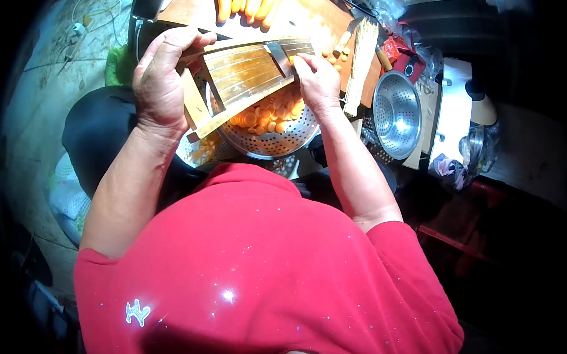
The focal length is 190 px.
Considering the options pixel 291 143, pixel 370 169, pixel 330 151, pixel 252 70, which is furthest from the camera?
pixel 291 143

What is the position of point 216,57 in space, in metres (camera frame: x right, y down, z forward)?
(-0.082, -0.141, 0.185)

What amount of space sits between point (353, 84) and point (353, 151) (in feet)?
1.096

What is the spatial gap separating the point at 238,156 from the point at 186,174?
392 millimetres

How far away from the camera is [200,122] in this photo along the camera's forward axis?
179 mm

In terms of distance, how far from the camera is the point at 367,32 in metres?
0.434

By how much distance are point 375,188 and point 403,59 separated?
70.0cm

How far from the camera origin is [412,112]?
719 millimetres

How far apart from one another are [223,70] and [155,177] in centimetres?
14.5

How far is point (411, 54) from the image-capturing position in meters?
0.549

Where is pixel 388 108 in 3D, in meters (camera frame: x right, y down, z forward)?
(0.488, -0.318, 0.756)

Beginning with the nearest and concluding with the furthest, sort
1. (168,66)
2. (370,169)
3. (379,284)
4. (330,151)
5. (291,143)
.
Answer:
(168,66) < (379,284) < (370,169) < (330,151) < (291,143)

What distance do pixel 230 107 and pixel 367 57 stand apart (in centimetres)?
50.2

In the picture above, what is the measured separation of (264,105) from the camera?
49.7 centimetres

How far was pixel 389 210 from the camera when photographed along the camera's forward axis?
0.881 feet

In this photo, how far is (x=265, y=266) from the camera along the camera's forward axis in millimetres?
146

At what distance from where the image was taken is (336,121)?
0.294 m

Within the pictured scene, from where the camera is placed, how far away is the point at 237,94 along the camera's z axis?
21.7 centimetres

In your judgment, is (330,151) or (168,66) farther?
(330,151)

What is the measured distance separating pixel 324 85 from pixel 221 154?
0.479m

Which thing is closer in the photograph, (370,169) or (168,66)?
(168,66)

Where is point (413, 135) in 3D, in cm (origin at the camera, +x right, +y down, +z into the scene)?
(60.1, -19.2, 72.7)

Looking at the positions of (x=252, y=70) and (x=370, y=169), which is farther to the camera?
(x=370, y=169)
